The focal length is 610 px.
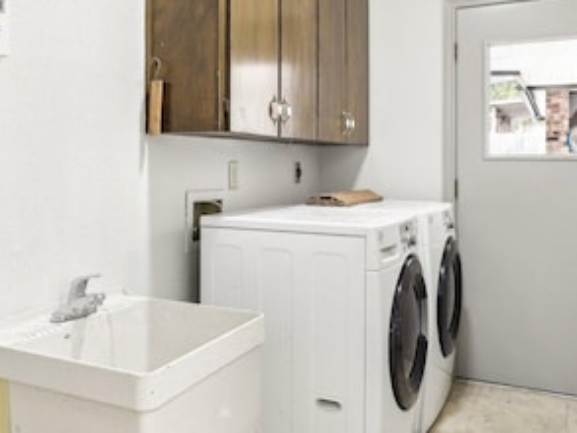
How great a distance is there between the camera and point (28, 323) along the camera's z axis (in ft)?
5.27

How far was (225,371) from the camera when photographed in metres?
1.61

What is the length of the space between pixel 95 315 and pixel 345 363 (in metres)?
0.81

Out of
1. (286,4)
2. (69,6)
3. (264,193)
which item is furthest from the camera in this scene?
(264,193)

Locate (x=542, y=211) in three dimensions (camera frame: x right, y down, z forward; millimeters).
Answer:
(1286, -37, 3217)

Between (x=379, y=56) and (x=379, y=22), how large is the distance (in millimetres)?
191

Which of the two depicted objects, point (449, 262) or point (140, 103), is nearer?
point (140, 103)

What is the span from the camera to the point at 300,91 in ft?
8.54

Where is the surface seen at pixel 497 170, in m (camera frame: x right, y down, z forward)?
(1.09, -0.25, 3.29)

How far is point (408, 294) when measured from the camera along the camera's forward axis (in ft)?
7.58

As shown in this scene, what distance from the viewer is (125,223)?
198 centimetres

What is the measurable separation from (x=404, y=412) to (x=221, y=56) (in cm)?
145

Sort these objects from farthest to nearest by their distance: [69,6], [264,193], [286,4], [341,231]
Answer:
[264,193]
[286,4]
[341,231]
[69,6]

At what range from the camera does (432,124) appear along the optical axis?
133 inches

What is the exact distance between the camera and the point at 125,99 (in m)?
1.94

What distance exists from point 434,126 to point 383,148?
31 centimetres

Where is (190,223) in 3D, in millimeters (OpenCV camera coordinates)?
(-381, 21, 2326)

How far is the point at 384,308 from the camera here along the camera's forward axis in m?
2.06

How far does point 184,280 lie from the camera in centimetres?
232

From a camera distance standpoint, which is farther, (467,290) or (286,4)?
(467,290)

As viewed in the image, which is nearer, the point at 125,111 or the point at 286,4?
the point at 125,111

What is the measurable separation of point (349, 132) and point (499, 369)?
147 centimetres

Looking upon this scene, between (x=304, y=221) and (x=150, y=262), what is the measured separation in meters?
0.56
